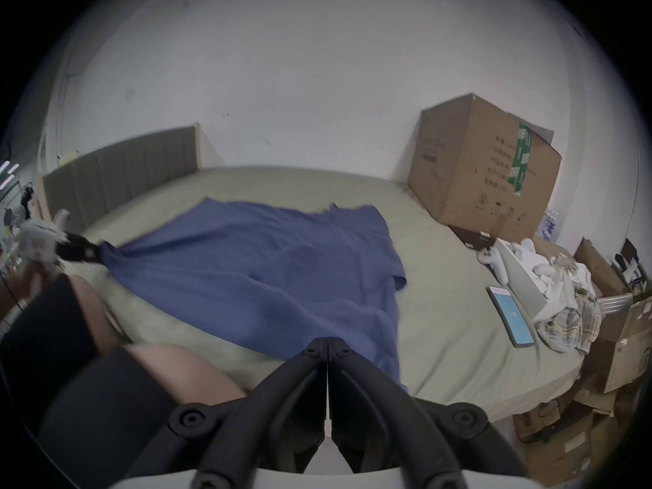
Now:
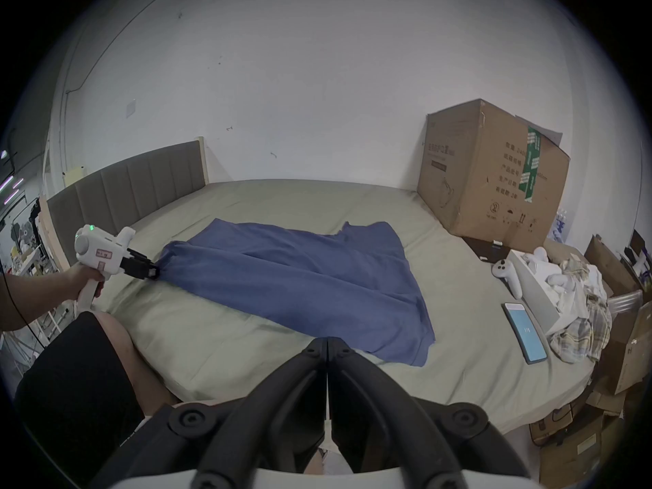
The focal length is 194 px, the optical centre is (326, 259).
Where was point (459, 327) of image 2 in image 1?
[441, 304]
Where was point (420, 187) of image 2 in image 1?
[410, 180]
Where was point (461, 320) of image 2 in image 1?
[444, 297]
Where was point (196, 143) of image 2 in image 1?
[191, 128]
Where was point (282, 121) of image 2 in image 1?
[278, 109]
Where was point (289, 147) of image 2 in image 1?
[283, 135]
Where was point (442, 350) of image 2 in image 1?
[424, 324]
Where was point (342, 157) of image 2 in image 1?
[335, 147]
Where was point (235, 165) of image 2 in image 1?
[229, 151]
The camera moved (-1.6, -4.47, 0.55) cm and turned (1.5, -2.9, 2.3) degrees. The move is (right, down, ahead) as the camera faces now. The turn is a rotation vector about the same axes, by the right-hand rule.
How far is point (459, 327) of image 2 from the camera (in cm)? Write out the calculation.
Match in image 1: (441, 304)
Lens distortion: too large to triangulate
Depth by eye ≈ 29.1 cm
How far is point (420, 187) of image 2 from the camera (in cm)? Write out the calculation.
Match in image 1: (410, 180)
Lens distortion: too large to triangulate
Depth by eye ≈ 103.5 cm
